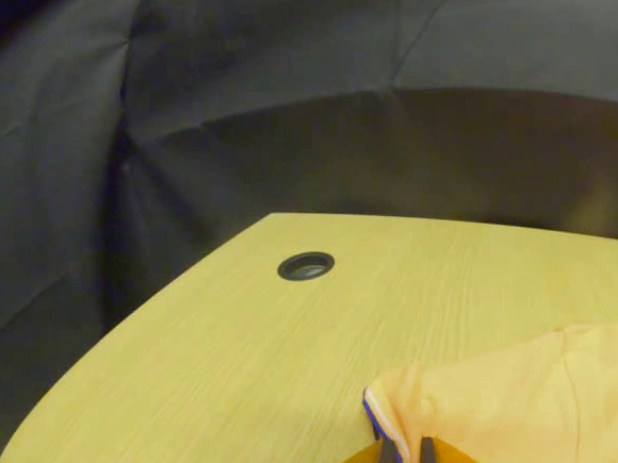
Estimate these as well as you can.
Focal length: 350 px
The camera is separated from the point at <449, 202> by 37.6cm.
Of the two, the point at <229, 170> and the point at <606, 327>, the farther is the point at <229, 170>.
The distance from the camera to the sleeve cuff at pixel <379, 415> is 13.0cm.
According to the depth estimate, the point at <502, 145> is 31.5cm from the camera.
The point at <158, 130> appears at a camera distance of 62.0cm.
